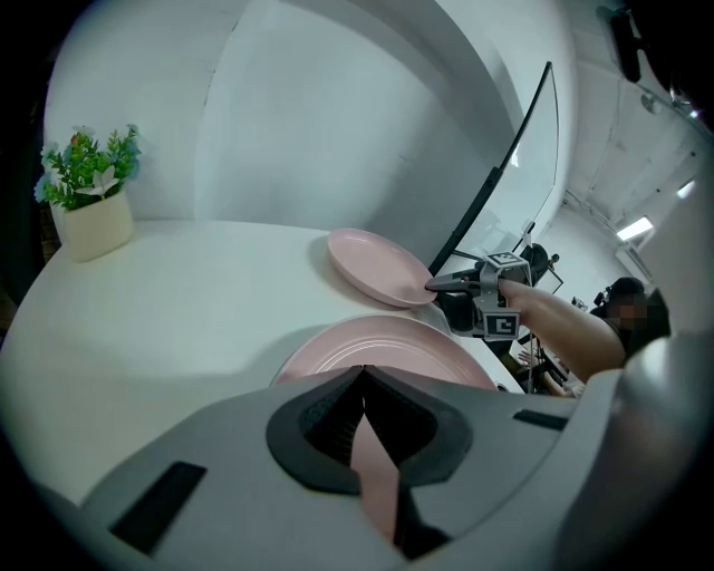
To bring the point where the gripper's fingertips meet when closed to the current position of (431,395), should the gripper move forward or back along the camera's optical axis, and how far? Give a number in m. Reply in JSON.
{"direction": "back", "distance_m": 0.046}

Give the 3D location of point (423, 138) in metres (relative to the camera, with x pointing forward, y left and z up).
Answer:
(0.520, -0.248, 0.577)

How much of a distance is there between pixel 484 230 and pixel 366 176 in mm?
532

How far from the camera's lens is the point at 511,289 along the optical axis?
21.5cm

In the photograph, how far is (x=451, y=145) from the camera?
1.913 feet

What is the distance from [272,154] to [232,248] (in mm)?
332

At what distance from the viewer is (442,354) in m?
0.197

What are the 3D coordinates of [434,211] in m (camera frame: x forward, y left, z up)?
(0.840, -0.405, 0.402)

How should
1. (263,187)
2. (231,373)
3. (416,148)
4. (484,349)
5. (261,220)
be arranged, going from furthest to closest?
(416,148)
(261,220)
(263,187)
(484,349)
(231,373)

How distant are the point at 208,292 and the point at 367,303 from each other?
226mm

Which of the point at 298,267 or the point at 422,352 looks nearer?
the point at 422,352

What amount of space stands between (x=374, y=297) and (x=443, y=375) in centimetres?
15.1

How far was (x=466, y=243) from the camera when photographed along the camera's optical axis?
0.592 m

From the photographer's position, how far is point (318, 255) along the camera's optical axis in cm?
32.2

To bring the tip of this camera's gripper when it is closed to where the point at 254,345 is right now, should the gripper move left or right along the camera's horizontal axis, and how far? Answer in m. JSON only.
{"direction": "left", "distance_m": 0.116}

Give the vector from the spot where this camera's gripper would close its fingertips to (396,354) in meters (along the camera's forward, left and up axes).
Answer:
(0.077, -0.034, -0.029)

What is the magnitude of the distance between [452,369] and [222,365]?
256 millimetres

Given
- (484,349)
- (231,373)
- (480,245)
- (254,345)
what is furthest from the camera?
(480,245)

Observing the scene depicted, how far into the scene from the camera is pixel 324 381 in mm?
83

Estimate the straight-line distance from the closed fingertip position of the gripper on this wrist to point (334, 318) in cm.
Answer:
12.1

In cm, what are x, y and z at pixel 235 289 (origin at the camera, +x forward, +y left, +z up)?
(18.7, 16.0, -0.6)

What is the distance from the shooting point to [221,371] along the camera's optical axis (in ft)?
0.382

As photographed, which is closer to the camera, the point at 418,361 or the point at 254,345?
the point at 254,345

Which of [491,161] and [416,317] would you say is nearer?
[416,317]

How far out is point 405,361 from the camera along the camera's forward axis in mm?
185

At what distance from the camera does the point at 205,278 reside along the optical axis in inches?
6.94

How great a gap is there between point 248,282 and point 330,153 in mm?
475
